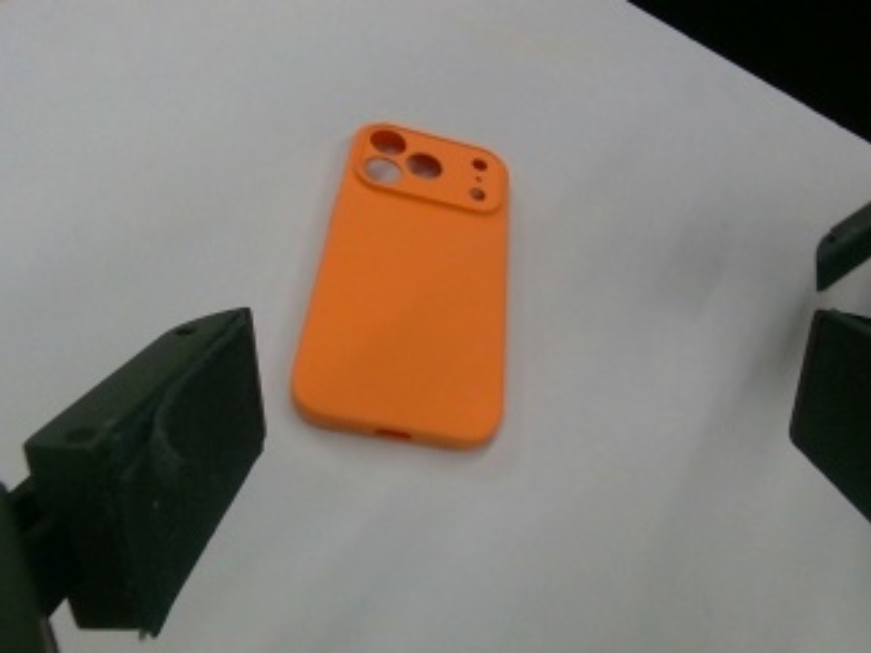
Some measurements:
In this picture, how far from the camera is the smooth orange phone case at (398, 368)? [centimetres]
21.2 centimetres.

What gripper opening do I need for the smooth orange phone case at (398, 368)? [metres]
0.074 metres.

